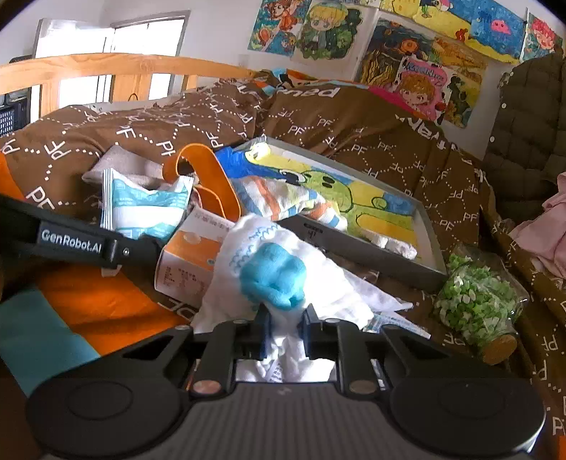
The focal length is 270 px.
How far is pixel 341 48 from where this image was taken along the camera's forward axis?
963 mm

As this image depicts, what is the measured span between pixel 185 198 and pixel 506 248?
0.541 m

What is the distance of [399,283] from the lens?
0.975 ft

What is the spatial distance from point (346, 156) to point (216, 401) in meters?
0.577

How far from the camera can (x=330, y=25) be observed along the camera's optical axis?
0.929m

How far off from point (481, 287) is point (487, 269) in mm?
53

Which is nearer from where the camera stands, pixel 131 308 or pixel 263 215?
pixel 131 308

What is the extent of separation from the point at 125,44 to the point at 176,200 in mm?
2099

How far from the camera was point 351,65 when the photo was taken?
38.57 inches

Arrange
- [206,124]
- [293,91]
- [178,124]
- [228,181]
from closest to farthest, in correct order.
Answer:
1. [228,181]
2. [178,124]
3. [206,124]
4. [293,91]

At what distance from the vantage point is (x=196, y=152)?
25.0 cm

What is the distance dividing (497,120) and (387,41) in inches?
22.71

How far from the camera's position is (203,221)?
226mm

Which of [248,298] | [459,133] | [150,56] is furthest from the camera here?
[459,133]

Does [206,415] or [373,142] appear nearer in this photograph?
[206,415]

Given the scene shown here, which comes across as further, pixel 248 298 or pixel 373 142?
pixel 373 142

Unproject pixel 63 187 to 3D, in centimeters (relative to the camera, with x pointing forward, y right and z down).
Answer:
(21.7, -24.2, -5.1)

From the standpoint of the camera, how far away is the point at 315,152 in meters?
0.518

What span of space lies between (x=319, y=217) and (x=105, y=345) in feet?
0.804

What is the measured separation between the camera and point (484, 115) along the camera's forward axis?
0.822 metres

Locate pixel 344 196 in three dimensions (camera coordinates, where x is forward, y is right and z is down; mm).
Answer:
(472, 111, -61)

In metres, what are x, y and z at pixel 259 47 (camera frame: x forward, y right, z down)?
(1.089, -0.116, -0.908)

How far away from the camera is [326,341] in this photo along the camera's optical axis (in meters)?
0.090
